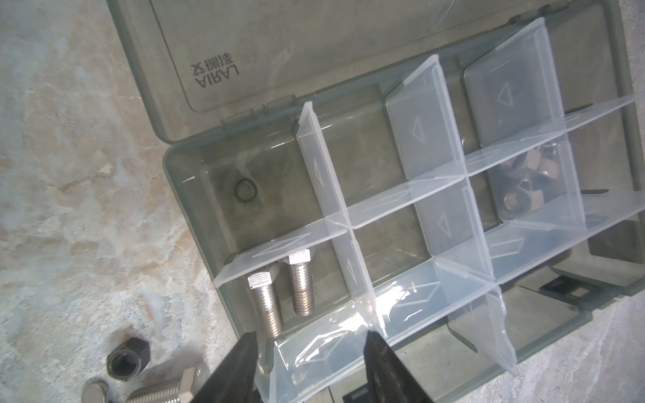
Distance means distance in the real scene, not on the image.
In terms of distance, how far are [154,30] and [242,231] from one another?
135 millimetres

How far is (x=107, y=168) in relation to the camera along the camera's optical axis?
148mm

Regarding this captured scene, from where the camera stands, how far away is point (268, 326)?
15.5 centimetres

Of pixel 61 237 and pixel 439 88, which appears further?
pixel 61 237

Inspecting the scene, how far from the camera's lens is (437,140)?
0.451ft

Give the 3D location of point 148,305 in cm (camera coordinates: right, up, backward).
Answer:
(-11.4, -6.0, -15.7)

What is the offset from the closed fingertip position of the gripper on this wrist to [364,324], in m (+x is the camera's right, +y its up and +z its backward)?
(0.035, -0.015, -0.050)

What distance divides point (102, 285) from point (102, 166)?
0.243ft

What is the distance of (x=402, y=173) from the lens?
0.181 metres

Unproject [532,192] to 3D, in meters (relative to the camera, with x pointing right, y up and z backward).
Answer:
(0.164, 0.014, -0.167)

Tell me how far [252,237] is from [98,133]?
116 mm

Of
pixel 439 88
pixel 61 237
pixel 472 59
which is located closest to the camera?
pixel 439 88

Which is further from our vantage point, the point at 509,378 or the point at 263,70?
the point at 509,378

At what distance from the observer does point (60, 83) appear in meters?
0.141

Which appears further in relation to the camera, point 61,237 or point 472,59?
point 472,59

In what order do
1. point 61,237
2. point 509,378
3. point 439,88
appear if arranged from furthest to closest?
point 509,378
point 61,237
point 439,88

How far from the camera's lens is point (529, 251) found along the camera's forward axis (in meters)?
0.149

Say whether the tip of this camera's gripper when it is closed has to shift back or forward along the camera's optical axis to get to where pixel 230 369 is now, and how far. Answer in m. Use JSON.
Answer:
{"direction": "back", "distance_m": 0.024}

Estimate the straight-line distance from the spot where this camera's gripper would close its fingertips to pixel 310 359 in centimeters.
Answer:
5.4

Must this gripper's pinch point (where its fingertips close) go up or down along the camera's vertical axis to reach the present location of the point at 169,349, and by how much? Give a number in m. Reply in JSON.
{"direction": "down", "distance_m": 0.040}

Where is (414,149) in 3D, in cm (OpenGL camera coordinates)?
(7.3, 4.2, -16.0)

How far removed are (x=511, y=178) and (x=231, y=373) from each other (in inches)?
8.85

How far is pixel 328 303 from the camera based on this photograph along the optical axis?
178 mm

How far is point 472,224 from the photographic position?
0.135 m

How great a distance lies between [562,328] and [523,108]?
0.151 m

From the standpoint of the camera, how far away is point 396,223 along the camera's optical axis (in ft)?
0.603

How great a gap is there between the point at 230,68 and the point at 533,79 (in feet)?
0.650
